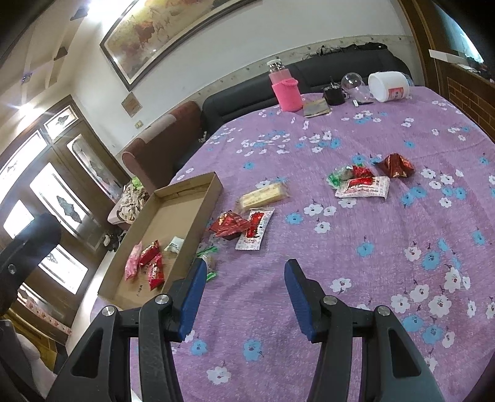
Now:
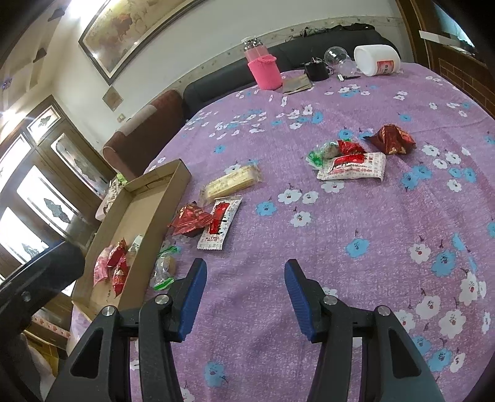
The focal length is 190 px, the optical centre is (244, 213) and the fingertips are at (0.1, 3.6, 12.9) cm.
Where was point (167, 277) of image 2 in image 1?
[209, 272]
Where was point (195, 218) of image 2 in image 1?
[235, 223]
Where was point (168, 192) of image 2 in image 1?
[205, 201]
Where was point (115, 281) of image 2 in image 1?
[151, 277]
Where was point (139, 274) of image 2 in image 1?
[178, 271]
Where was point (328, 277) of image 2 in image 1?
[344, 270]
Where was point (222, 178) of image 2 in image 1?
[255, 192]
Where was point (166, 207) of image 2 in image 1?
[203, 213]
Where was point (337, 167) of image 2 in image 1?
[351, 188]
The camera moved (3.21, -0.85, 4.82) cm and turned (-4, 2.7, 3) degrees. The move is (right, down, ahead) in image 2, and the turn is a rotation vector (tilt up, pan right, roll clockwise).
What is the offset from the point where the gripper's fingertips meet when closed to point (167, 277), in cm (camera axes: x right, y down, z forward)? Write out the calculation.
In image 1: (209, 272)
Lens distortion: too large to triangulate
Depth: about 19.8 cm
Right of the camera: about -8.9 cm
Down from the camera: about 7.4 cm
Offset = (right, down, depth) - fingertips = (-8.9, 7.4, 19.8) - (0.1, 3.6, 12.9) = (-9.0, 3.8, 6.9) cm
Between the fingers? no
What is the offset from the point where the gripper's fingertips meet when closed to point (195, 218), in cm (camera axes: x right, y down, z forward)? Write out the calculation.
In image 1: (235, 223)
Lens distortion: small
Corrected for the turn = (235, 223) rotated by (4, -2.7, -3) degrees = (226, 210)
Shift in x = 226 - 195 = 31 px
Pixels from centre = 226 - 244 = -18 px
Depth = (focal length * move right - pixels from centre * move ahead) / shift = (190 * 3.21 - (-18) * 4.82) / 31 = (609.9 - (-86.76)) / 31 = 696.66 / 31 = 22.5 cm
Right of the camera = (x - centre x) * depth / focal length = (195 - 244) * 22.5 / 190 = -5.8 cm
Down from the camera = (y - centre y) * depth / focal length = (218 - 213) * 22.5 / 190 = 0.6 cm
Offset = (right, down, depth) - fingertips = (-5.8, 0.6, 22.5) - (0.1, 3.6, 12.9) = (-5.9, -3.0, 9.6) cm
Between the fingers? no
